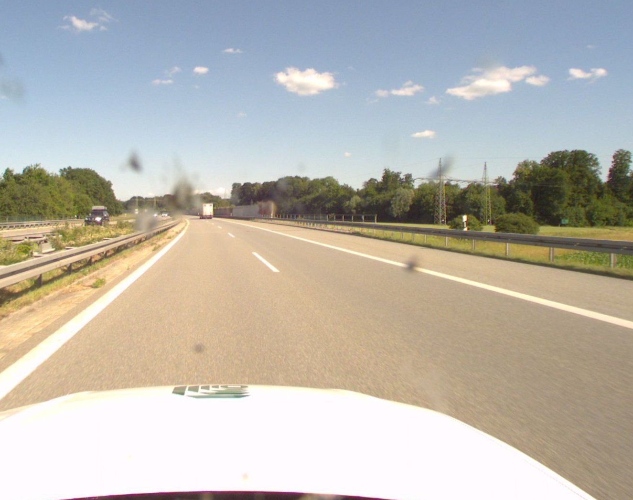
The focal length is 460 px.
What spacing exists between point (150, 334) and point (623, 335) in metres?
5.52

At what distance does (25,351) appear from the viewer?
4.70m

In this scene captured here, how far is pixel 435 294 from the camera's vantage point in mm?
9121

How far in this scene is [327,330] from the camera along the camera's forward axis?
6.20m

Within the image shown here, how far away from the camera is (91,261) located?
1205 cm

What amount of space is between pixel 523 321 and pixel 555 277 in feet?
16.2

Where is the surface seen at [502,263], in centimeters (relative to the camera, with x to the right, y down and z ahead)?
(483, 29, 1435)

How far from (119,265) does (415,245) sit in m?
12.4

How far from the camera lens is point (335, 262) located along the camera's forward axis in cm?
1434

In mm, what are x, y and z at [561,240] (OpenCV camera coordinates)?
(6197, -320, 14236)

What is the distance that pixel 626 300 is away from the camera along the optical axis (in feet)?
29.0

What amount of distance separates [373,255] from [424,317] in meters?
9.34

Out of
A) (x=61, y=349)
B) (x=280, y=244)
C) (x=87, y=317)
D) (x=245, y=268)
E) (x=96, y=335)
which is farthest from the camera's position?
(x=280, y=244)

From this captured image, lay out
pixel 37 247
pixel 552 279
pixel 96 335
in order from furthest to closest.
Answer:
1. pixel 552 279
2. pixel 37 247
3. pixel 96 335

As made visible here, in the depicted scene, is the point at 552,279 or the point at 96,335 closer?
the point at 96,335

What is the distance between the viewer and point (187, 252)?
17.6 metres

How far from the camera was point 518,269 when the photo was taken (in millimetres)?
12911

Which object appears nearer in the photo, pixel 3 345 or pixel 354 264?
pixel 3 345

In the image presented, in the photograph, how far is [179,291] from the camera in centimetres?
886

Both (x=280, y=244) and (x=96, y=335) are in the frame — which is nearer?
(x=96, y=335)

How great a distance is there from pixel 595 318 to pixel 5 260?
864cm

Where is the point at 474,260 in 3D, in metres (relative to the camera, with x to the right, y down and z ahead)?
(4.32, 0.24, 15.03)

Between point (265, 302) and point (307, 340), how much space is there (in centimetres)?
249
